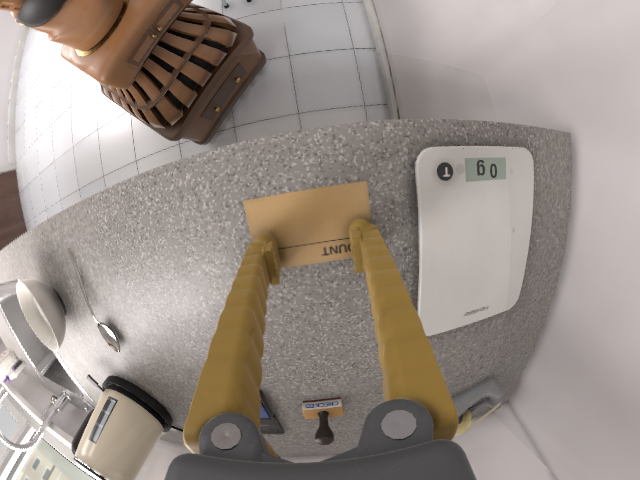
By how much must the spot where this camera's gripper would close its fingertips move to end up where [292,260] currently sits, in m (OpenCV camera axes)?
(-0.022, 0.013, 0.012)

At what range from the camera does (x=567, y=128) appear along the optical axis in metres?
0.208

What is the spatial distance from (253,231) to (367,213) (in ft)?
0.372

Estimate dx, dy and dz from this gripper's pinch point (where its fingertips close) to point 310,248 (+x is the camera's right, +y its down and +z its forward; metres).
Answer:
(-0.004, 0.001, 0.008)

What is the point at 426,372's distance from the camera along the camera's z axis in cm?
6.4

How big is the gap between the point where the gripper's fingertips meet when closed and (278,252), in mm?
37

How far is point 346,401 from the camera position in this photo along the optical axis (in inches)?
12.83

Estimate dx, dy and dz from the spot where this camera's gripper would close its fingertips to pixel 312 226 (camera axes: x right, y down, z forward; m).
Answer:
(-0.002, -0.021, 0.001)

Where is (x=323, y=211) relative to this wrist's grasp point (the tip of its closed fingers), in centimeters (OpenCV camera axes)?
(0.9, -3.5, -0.3)

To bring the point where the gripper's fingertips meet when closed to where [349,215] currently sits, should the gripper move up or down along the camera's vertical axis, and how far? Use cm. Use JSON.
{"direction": "up", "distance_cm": 3.1}

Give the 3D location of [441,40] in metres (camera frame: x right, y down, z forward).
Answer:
(0.337, -0.553, 0.451)

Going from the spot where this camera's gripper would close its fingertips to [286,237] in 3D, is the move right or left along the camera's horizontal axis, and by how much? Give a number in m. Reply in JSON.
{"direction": "left", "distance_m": 0.027}

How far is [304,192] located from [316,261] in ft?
0.232

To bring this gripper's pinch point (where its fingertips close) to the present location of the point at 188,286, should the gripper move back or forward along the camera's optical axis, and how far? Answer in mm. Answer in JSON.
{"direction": "forward", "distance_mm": 21}

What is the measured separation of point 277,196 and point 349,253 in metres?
0.091

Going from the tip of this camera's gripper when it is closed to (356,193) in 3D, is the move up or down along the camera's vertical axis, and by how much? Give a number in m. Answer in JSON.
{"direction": "up", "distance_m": 0.052}

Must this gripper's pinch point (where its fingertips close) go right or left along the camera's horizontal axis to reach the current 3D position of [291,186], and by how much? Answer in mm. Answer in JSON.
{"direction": "left", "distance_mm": 21}

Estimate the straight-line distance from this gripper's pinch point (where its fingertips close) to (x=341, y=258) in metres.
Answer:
0.032

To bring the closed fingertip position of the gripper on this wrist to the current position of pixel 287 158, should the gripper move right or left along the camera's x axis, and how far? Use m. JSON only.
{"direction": "left", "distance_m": 0.025}

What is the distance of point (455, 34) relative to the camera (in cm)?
38.6
